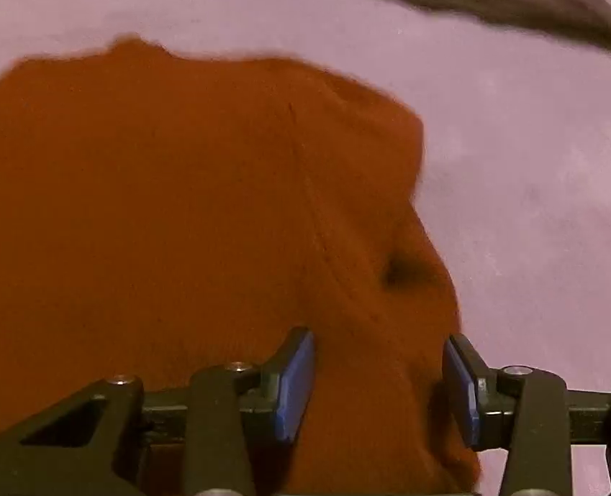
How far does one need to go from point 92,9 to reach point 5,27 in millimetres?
87

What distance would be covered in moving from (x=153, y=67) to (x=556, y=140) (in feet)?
0.777

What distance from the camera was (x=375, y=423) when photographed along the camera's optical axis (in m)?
0.125

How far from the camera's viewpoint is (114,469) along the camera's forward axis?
66 mm

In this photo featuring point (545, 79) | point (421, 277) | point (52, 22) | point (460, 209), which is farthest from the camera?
point (52, 22)

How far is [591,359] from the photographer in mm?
185

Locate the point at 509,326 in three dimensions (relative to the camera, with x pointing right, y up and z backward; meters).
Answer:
(0.079, -0.032, -0.198)

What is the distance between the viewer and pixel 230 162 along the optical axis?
7.90 inches

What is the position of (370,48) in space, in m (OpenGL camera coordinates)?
(0.045, 0.144, -0.367)

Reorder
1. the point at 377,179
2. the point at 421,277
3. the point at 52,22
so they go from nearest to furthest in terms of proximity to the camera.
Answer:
the point at 421,277
the point at 377,179
the point at 52,22

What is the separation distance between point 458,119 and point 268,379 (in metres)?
0.244

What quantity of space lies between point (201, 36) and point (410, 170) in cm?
23.5

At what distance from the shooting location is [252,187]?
19.2cm

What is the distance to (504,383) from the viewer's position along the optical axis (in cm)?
9.5

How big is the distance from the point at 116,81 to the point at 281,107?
4.13 inches

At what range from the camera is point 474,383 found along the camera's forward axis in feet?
0.318

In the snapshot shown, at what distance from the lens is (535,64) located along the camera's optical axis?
0.357 m

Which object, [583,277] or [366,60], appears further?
[366,60]

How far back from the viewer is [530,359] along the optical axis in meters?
0.187

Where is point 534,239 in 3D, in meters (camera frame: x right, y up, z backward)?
(0.105, 0.003, -0.231)

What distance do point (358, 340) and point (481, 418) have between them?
0.171 ft

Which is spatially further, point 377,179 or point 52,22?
point 52,22
